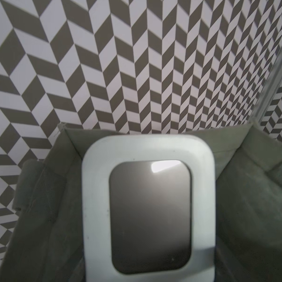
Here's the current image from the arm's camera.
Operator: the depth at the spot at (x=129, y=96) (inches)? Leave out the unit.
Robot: 10.6
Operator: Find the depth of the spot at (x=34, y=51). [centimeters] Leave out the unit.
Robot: 17.5
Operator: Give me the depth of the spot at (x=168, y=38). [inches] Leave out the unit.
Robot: 9.9
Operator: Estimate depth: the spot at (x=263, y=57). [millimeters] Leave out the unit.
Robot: 408
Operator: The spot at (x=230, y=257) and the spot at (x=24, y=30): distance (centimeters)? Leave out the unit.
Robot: 24.0
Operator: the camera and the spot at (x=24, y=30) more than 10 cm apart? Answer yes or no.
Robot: Yes
